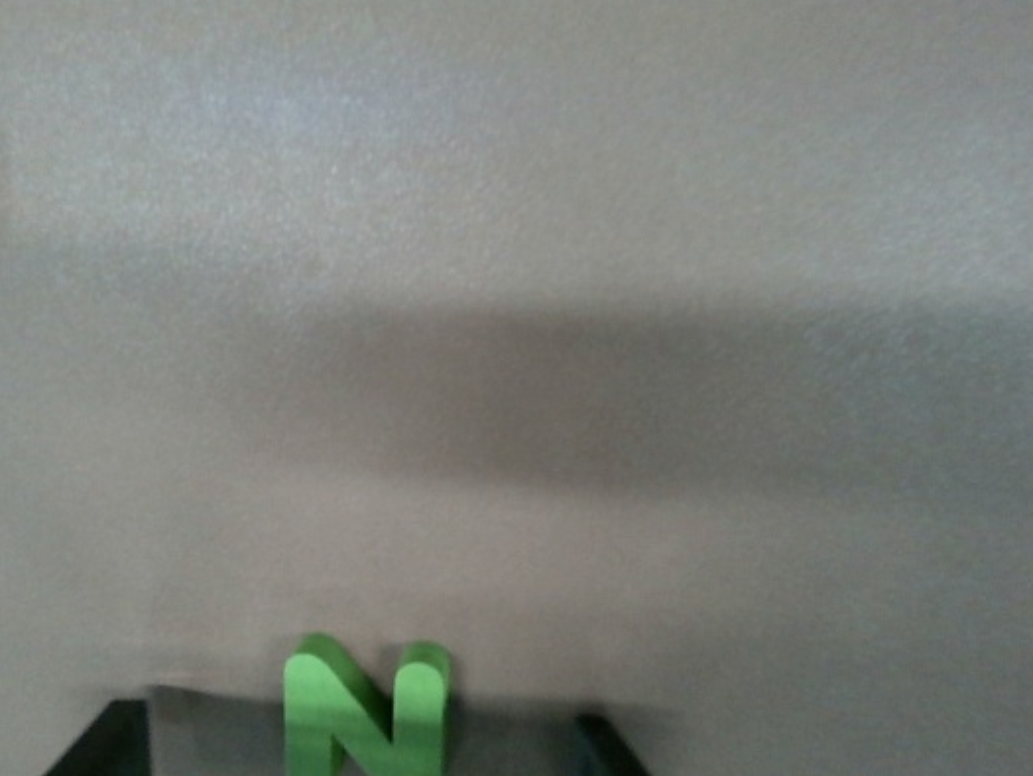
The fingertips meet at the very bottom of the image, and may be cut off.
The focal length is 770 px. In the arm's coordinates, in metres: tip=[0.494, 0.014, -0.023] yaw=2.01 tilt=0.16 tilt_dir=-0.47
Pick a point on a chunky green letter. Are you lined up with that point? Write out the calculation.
Chunky green letter: at (366, 725)
Going straight down, the gripper lands at: (361, 746)
Error right in the image: about 0.006 m
Error up in the image: about 0.018 m
Image right, in the arm's axes = (cos(yaw), sin(yaw)) = (cos(2.01), sin(2.01)) = (-0.425, 0.905)
Image up, in the arm's axes = (-sin(yaw), cos(yaw)) = (-0.905, -0.425)
Move = error right * image right + error up * image up = 0.006 * (-0.425, 0.905) + 0.018 * (-0.905, -0.425) = (-0.019, -0.002) m
New position = tip + move = (0.494, 0.014) + (-0.019, -0.002) = (0.475, 0.012) m
Length of the move = sqrt((-0.019)^2 + (-0.002)^2) = 0.019 m
Lined up (within 0.02 m)? 0.019 < 0.02, so yes
